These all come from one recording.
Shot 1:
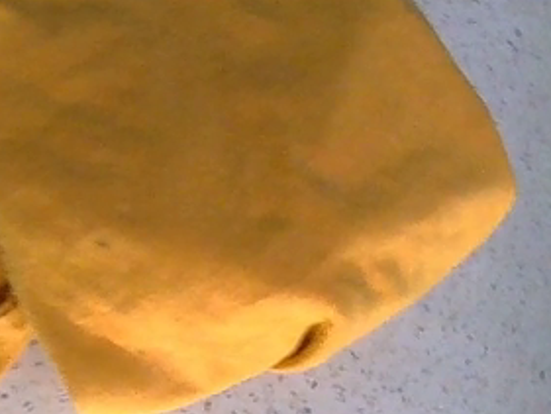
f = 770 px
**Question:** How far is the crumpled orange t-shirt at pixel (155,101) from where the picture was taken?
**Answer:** 235 mm.

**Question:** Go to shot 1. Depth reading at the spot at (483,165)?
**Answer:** 296 mm.

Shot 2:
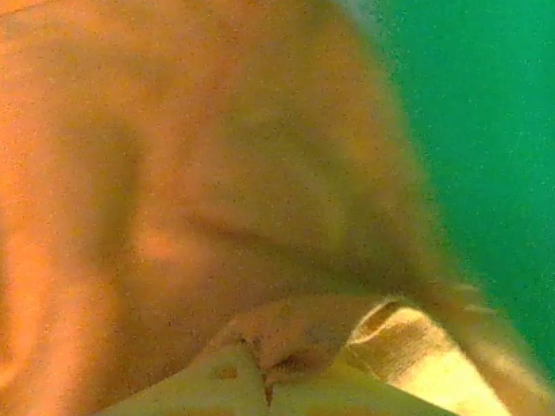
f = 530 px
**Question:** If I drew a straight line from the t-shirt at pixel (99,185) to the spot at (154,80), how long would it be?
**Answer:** 29 mm.

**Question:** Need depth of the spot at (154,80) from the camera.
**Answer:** 125 mm.

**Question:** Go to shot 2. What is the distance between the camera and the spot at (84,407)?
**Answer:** 126 mm.

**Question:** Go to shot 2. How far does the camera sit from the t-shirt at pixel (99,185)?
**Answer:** 125 mm.

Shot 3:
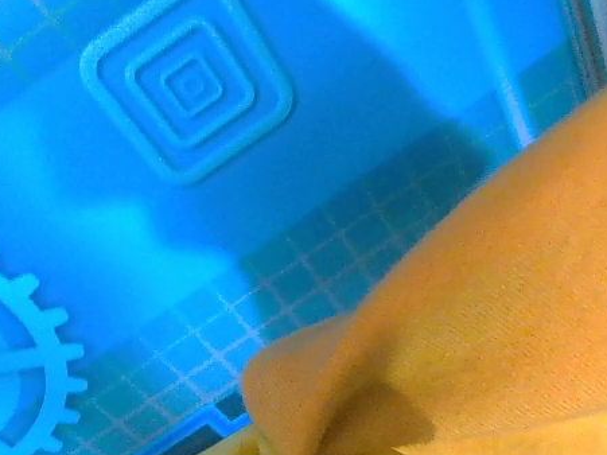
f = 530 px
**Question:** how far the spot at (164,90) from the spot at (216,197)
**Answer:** 85 mm.

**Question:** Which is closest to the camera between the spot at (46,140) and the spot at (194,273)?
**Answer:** The spot at (46,140).

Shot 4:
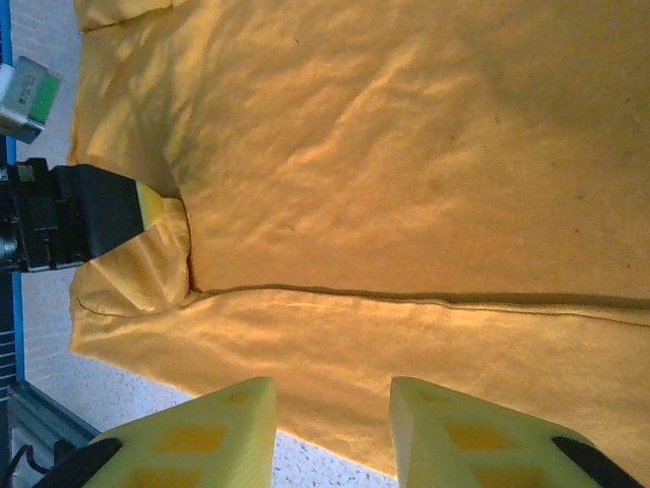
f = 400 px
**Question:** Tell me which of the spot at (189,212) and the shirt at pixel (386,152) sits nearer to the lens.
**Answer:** The shirt at pixel (386,152).

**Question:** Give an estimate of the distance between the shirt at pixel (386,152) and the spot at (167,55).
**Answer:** 238 mm.

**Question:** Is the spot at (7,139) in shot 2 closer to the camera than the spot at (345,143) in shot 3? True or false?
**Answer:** True.

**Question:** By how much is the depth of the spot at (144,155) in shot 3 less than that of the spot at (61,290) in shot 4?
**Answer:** 134 mm.

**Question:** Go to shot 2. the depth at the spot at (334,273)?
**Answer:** 131 mm.

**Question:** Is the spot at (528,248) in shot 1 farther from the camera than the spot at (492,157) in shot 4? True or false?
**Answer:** True.

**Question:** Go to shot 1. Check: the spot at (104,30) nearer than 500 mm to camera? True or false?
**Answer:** True.

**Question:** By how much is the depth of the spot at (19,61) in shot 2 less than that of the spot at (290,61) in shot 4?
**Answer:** 140 mm.

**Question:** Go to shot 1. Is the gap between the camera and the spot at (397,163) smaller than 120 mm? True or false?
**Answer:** False.

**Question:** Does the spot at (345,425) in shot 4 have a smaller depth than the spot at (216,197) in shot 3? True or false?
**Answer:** True.

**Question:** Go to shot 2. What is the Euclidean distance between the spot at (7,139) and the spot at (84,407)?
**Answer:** 66 mm.

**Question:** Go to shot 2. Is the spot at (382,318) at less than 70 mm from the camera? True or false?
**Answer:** False.

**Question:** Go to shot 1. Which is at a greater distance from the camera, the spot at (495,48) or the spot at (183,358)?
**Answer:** The spot at (495,48).

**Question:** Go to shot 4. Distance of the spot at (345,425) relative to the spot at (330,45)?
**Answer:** 234 mm.

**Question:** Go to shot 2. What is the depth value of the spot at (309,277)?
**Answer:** 130 mm.

